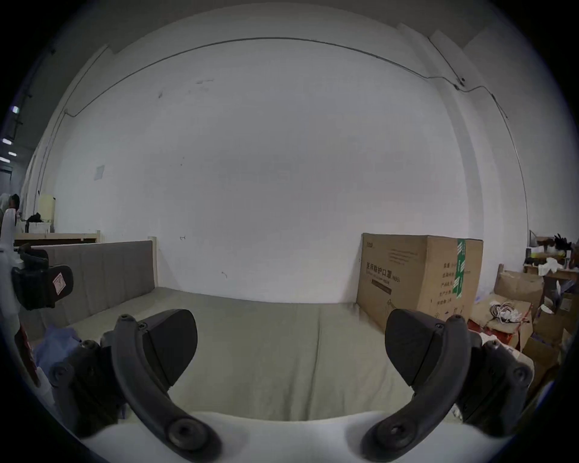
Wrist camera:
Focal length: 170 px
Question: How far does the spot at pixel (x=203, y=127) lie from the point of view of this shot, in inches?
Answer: 42.9in

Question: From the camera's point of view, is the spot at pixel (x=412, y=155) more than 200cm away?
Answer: no

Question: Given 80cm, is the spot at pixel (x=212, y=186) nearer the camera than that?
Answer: no

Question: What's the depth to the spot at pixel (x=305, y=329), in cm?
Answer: 75.7cm

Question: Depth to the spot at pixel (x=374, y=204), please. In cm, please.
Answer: 112.9cm

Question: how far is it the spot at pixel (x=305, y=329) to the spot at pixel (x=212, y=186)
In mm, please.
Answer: 1067mm

